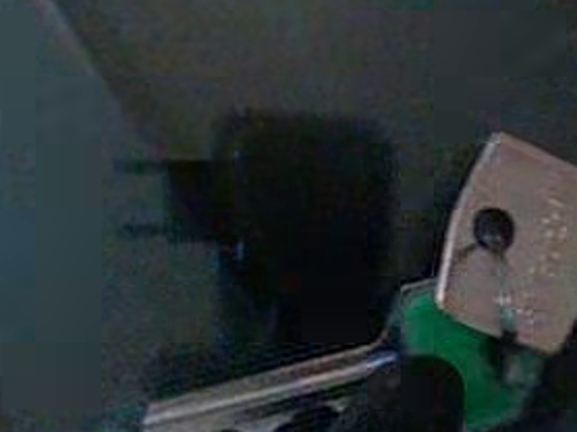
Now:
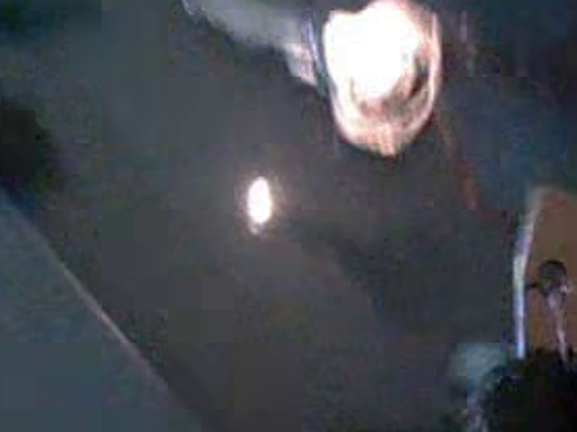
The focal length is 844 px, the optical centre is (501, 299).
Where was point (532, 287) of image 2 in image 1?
moved
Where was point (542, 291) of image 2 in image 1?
moved
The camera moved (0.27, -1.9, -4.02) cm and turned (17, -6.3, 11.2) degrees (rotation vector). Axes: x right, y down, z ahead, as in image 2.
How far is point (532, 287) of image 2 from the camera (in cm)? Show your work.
Match in image 1: it moved, so can't triangulate
Depth by eye ~ 11.1 cm
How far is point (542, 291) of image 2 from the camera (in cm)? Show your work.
Match in image 1: it moved, so can't triangulate
Depth by eye ~ 11.1 cm
